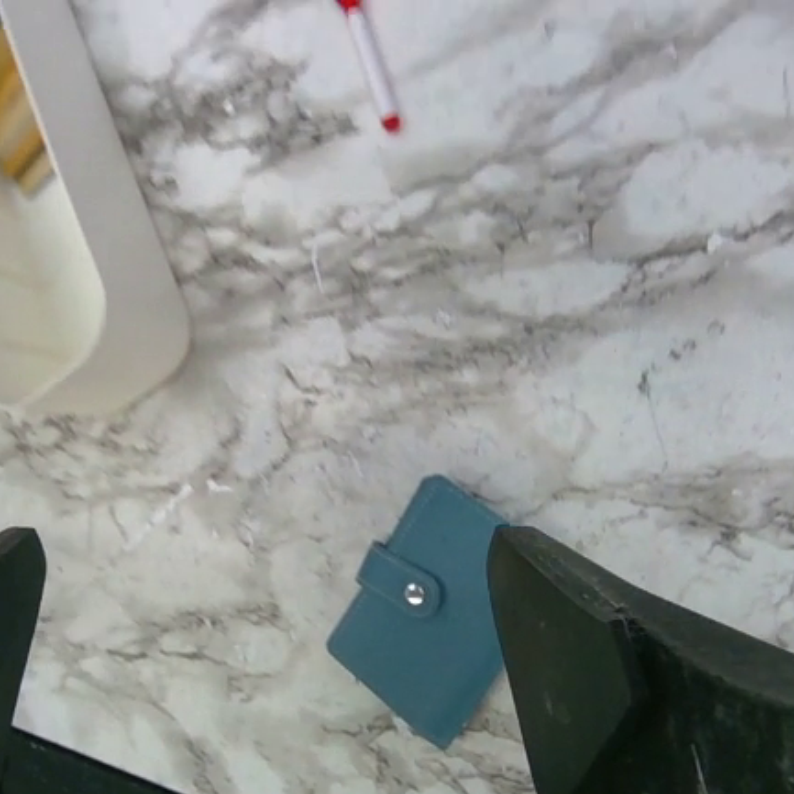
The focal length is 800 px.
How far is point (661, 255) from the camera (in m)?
0.345
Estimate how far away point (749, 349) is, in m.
0.325
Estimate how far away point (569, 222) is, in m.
0.365
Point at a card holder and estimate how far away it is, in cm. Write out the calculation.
Location: (413, 640)
Endpoints: (378, 695), (499, 518)
Span in pixels = √((499 − 378)² + (695 − 518)²) = 214 px
Real span ≈ 10.2 cm
Distance = focal length × real span ÷ span in pixels = 800 × 10.2 ÷ 214 = 38.1 cm
